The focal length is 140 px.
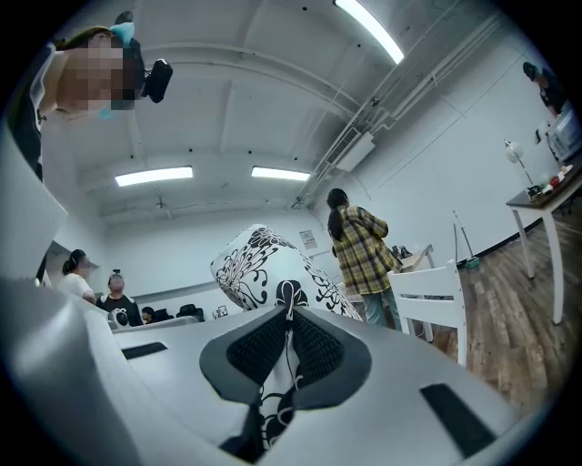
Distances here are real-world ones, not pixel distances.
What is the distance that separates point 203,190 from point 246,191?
993mm

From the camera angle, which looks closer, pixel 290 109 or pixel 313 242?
pixel 290 109

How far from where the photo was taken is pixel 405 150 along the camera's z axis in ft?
6.31

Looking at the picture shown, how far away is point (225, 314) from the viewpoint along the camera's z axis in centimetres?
227.7

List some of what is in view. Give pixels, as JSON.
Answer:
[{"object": "cushion", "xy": [265, 265]}]

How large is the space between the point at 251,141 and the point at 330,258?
350.9 cm

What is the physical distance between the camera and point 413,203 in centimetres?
206.2

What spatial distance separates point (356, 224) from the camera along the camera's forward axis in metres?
0.98

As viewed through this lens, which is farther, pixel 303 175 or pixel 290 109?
pixel 303 175

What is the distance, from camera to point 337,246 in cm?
112.5

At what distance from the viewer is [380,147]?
2314 millimetres

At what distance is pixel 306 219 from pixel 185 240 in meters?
3.21

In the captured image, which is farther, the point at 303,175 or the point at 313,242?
the point at 313,242

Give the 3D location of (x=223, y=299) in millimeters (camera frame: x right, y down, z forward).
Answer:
(-1340, 1265, 2383)

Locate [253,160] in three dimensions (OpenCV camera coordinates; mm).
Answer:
(-760, -1493, 2473)

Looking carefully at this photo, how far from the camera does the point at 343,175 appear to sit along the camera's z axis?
128.44 inches

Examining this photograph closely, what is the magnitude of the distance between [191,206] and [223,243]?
102.3cm

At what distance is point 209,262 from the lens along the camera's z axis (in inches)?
98.23
